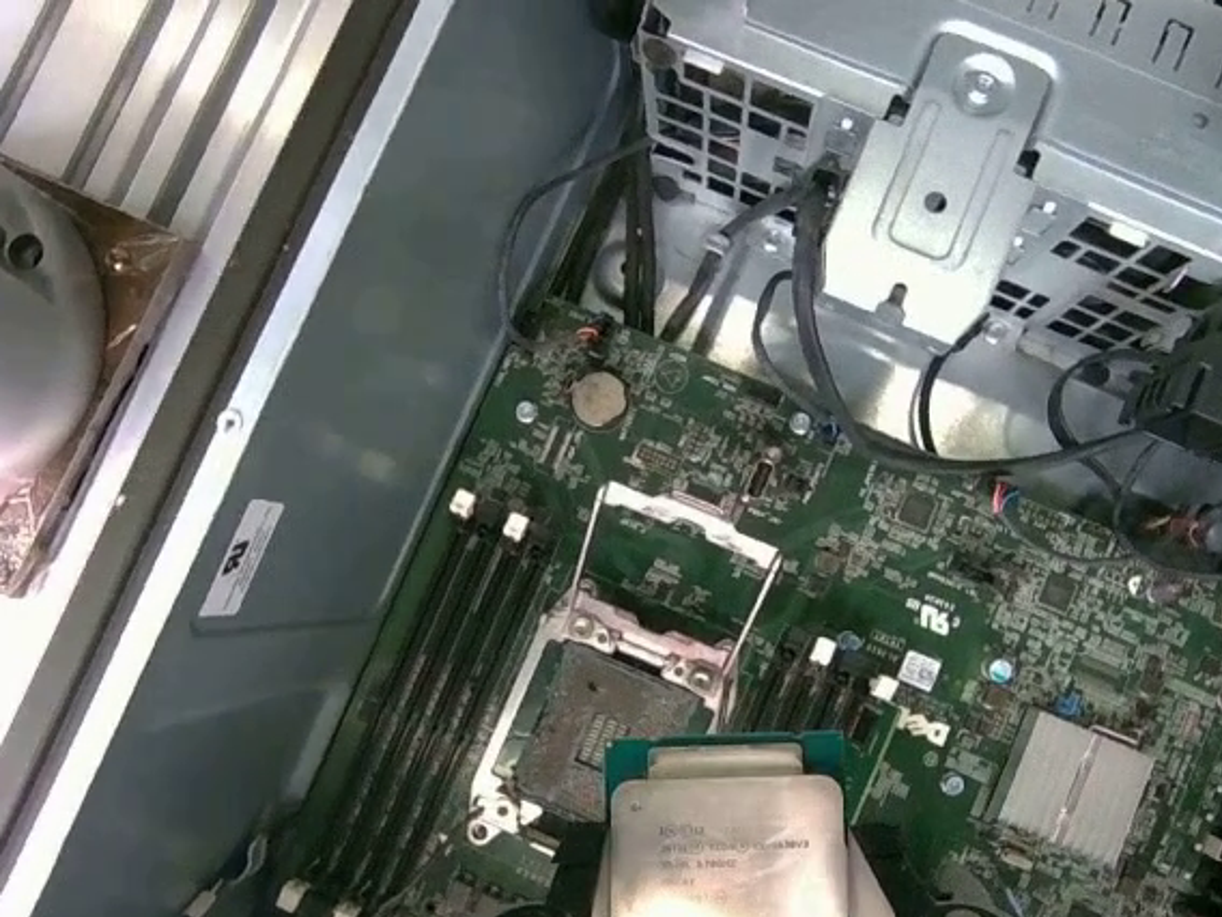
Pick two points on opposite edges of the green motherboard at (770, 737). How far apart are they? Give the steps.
Real span ≈ 29.9 cm
Edge pixels: (404, 582), (1172, 909)
Span in pixels = sqrt((1172 - 404)^2 + (909 - 582)^2) = 835 px
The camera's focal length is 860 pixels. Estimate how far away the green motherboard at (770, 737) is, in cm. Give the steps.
Distance from the camera = focal length * real span / span in pixels = 860 * 29.9 / 835 = 30.8 cm
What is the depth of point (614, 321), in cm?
31.6
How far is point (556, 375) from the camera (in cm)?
31.7
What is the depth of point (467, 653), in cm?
30.8
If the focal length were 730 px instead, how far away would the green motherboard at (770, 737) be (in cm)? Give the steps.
Distance from the camera = focal length * real span / span in pixels = 730 * 29.9 / 835 = 26.1 cm
